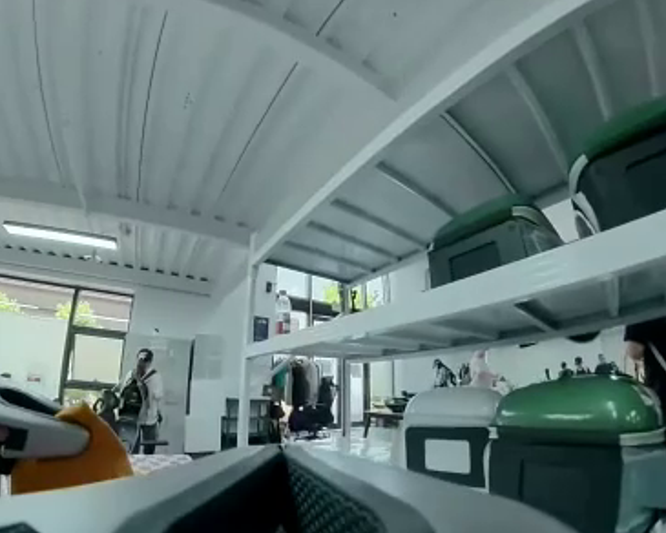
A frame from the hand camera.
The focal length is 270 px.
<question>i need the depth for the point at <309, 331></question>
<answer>28.5 in</answer>
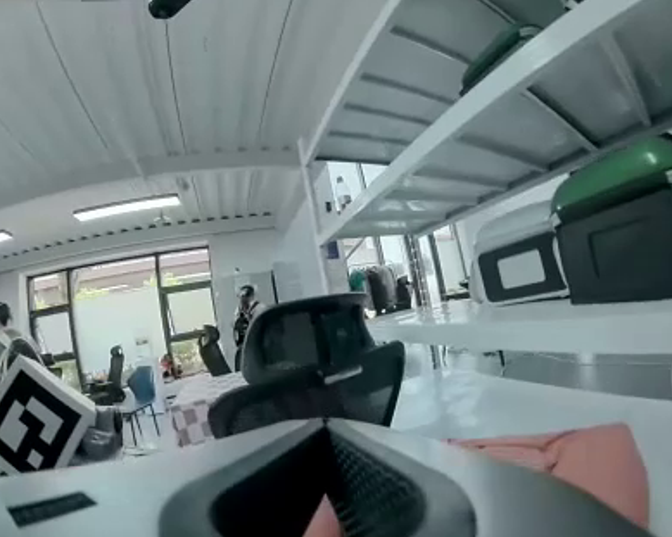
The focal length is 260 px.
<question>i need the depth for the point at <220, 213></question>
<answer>153.7 in</answer>
